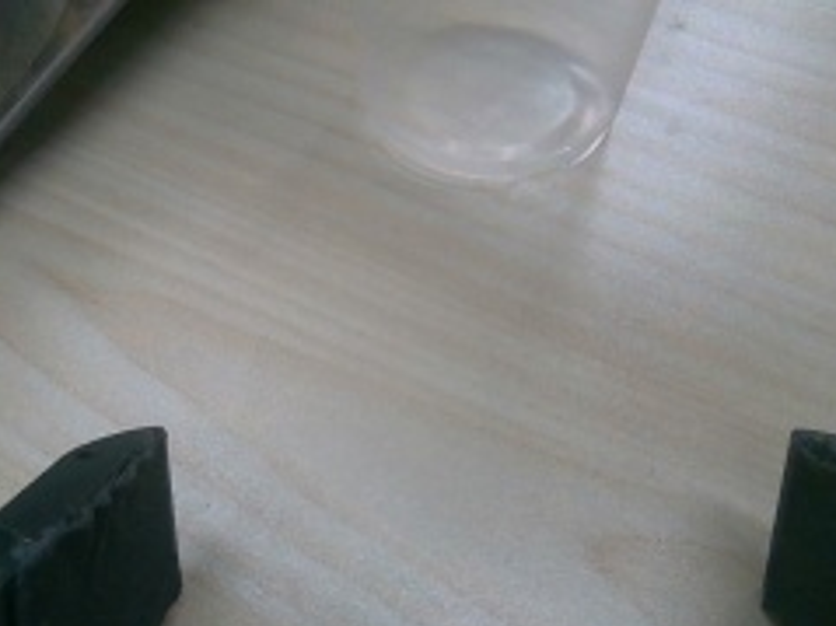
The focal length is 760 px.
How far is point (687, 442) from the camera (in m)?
0.11
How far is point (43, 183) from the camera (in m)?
0.14
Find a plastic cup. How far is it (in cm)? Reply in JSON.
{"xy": [491, 75], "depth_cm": 14.7}
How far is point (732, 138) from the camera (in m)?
0.14
